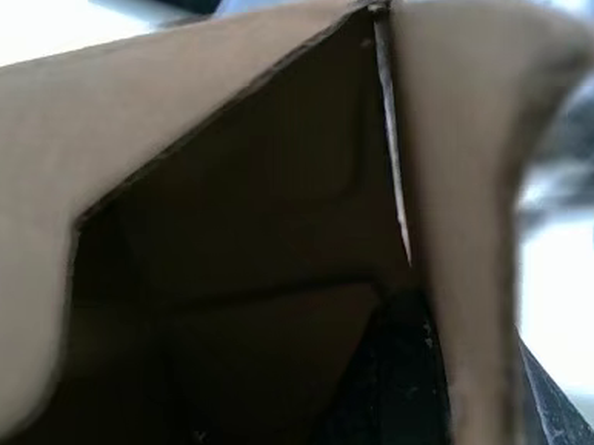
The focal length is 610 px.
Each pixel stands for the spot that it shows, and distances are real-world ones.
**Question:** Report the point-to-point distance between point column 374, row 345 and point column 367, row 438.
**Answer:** 1.2 cm

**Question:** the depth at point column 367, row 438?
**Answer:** 6.2 cm

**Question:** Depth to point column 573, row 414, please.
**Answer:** 6.2 cm

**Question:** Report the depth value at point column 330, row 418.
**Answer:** 6.4 cm

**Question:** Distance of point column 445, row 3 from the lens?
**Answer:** 6.4 cm

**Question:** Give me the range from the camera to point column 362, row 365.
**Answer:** 6.9 cm

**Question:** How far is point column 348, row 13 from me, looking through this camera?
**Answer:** 6.6 cm

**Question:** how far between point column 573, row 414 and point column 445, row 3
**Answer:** 4.7 cm

